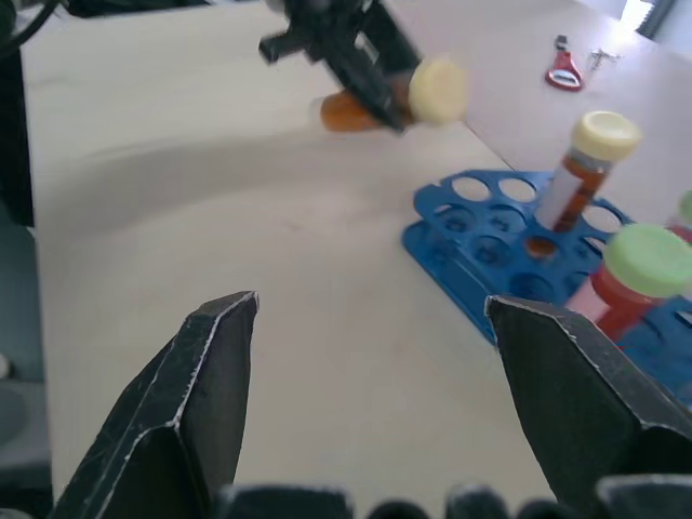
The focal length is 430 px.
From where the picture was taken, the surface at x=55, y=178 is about 13.6 in away.
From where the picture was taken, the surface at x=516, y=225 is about 11.4 in away.
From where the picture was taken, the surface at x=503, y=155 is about 16.1 in away.
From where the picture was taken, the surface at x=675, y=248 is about 7.1 in away.
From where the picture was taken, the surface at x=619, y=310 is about 7.8 in away.
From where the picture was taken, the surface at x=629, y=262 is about 7.1 in away.
